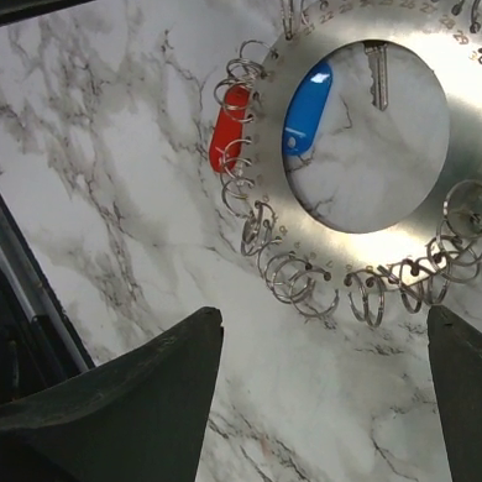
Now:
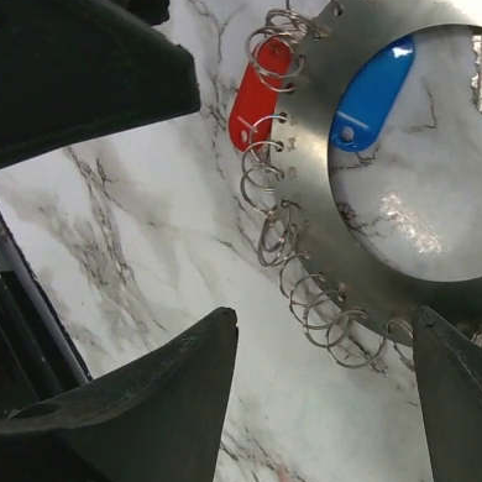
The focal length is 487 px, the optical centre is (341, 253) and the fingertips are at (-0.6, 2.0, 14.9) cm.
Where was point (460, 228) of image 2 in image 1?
[377, 196]
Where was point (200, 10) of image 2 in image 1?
[187, 76]
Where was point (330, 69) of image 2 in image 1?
[276, 98]
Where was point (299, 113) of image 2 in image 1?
[259, 134]
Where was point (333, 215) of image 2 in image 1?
[293, 204]
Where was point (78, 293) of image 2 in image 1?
[98, 318]
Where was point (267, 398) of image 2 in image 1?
[249, 374]
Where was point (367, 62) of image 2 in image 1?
[299, 86]
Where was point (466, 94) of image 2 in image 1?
[369, 99]
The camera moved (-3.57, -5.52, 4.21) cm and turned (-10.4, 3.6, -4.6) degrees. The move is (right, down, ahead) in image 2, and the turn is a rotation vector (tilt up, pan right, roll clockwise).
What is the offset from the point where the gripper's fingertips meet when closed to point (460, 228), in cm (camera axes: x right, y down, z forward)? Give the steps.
Same point in image 1: (377, 196)
Lens distortion: small
Corrected for the turn = (377, 196) rotated by (10.4, -3.6, 4.6) degrees = (355, 106)
Shift in y = 106 − 228 = -122 px
Pixels from centre = 106 − 253 = -147 px
Depth = (focal length × move down − pixels from centre × move ahead) ÷ shift = (487 × (-5.52) − (-147) × 4.21) ÷ (-122) = (-2688.24 − (-618.87)) ÷ (-122) = -2069.37 ÷ (-122) = 17.0 cm
Right of the camera = (x − centre x) × depth ÷ focal length = (460 − 341) × 17.0 ÷ 487 = 4.2 cm
Down from the camera = (y − centre y) × depth ÷ focal length = (228 − 253) × 17.0 ÷ 487 = -0.9 cm
From the fingertips = (right, down, depth) − fingertips = (4.2, -0.9, 17.0) − (-0.6, 2.0, 14.9) = (4.8, -2.9, 2.1) cm
Between the fingers? no
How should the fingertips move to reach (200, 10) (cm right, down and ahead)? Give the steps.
Same point in image 1: (187, 76)
Lens distortion: small
Corrected for the turn = (187, 76) rotated by (10.4, -3.6, 4.6) degrees = (157, -53)
Shift in y = -53 − 10 = -63 px
Pixels from centre = -53 − 253 = -306 px
Depth = (focal length × move down − pixels from centre × move ahead) ÷ shift = (487 × (-5.52) − (-306) × 4.21) ÷ (-63) = (-2688.24 − (-1288.26)) ÷ (-63) = -1399.98 ÷ (-63) = 22.2 cm
Right of the camera = (x − centre x) × depth ÷ focal length = (200 − 341) × 22.2 ÷ 487 = -6.4 cm
Down from the camera = (y − centre y) × depth ÷ focal length = (10 − 253) × 22.2 ÷ 487 = -11.1 cm
From the fingertips = (right, down, depth) − fingertips = (-6.4, -11.1, 22.2) − (-0.6, 2.0, 14.9) = (-5.8, -13.1, 7.3) cm
Between the fingers? no
